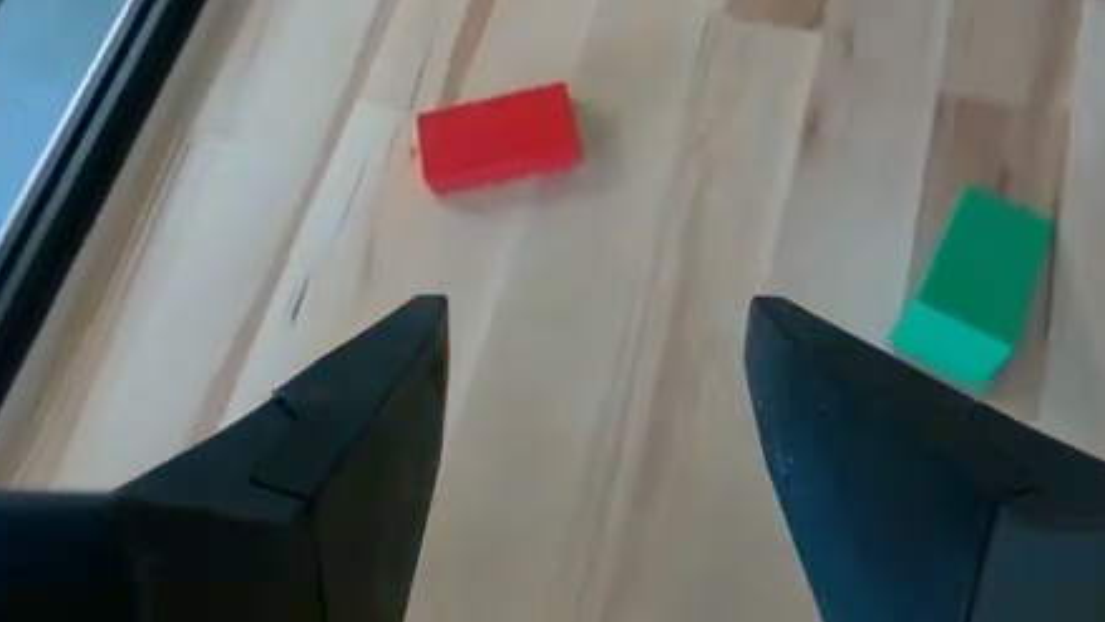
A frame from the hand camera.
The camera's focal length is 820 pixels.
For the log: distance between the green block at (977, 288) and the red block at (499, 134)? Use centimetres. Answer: 17.0 centimetres
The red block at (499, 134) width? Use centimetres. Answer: 3.2 centimetres
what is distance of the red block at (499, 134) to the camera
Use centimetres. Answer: 31.1 centimetres
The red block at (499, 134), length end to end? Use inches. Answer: 2.5 inches
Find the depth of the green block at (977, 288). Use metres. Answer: 0.252 metres
